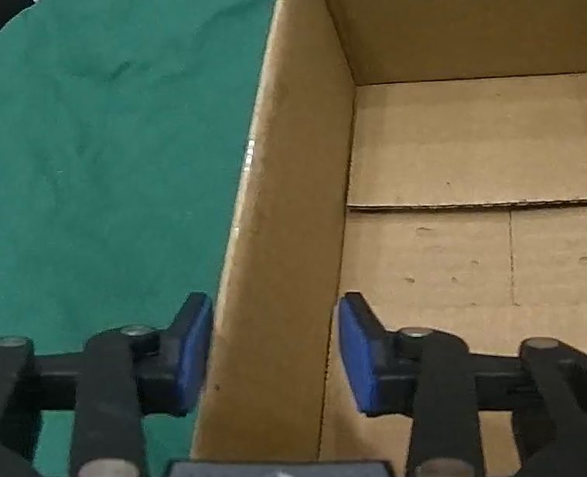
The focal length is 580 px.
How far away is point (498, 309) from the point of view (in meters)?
0.209

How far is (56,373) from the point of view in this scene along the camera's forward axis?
94 millimetres

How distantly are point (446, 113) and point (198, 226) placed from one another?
0.134 metres

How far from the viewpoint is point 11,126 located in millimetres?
378

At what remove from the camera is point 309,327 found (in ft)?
0.671

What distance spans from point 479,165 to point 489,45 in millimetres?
55

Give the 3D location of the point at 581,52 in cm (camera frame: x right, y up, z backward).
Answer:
(13.2, 8.1, -22.9)

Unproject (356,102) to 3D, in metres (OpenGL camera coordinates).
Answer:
(0.031, 0.066, -0.275)

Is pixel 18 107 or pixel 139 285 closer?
pixel 139 285

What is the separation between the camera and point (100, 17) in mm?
399

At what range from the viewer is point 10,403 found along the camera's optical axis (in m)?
0.077

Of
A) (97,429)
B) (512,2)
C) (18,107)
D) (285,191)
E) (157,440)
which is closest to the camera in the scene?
(97,429)

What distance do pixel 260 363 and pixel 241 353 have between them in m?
0.012

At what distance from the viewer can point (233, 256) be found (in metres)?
0.154

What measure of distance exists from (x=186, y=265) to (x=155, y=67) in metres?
0.148

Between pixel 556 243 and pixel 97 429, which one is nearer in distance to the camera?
pixel 97 429

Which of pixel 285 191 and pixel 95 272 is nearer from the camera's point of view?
pixel 285 191

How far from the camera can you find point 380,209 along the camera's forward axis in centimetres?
24.8

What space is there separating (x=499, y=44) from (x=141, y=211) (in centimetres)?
20.2

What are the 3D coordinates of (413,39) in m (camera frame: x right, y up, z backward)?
(0.054, 0.088, -0.244)

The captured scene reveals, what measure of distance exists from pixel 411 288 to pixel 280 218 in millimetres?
76

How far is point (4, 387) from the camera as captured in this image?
0.257ft

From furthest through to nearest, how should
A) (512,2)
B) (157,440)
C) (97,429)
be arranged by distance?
(157,440), (512,2), (97,429)
